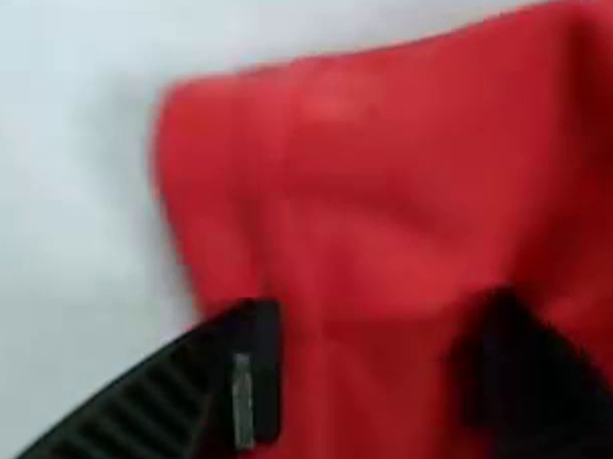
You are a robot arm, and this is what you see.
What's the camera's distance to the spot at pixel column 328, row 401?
approx. 5.3 inches

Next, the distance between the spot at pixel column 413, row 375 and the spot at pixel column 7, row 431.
approx. 2.6 inches

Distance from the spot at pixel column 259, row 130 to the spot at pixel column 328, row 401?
approx. 1.6 inches

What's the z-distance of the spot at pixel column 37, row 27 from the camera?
approx. 5.2 inches

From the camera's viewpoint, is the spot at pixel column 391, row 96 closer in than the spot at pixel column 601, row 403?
nope

